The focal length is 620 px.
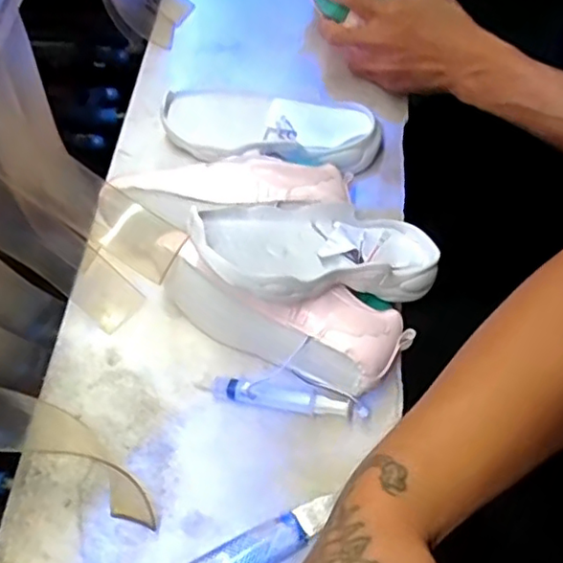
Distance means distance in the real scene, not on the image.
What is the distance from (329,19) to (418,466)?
1.488 feet

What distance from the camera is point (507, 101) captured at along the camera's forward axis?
547 mm

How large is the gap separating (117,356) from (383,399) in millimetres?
224

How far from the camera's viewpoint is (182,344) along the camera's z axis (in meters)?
0.527

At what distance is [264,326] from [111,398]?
0.144 meters

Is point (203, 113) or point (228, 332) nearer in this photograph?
point (228, 332)

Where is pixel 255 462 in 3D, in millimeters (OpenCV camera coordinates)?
(-20, 140, 475)

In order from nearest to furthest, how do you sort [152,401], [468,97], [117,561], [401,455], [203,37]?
[401,455]
[117,561]
[152,401]
[468,97]
[203,37]

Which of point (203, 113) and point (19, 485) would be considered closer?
point (19, 485)

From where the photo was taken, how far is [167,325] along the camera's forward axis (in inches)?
21.07

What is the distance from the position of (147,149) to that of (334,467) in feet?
1.177

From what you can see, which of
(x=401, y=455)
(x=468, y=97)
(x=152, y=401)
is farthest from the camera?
(x=468, y=97)

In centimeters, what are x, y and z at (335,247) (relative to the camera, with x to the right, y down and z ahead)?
(4.3, -2.7, 49.5)

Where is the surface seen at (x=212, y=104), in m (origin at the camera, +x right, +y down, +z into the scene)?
(-0.072, -0.182, 0.640)

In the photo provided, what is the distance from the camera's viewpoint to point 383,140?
621mm

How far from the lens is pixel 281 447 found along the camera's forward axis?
48.2 cm

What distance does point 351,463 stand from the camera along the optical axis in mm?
475

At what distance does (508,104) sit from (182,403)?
38.0 cm

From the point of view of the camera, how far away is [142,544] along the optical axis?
0.452 meters

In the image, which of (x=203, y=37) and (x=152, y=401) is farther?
(x=203, y=37)

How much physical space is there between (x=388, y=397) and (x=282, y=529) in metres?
0.129

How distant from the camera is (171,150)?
24.27 inches

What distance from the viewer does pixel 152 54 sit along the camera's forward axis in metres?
0.703
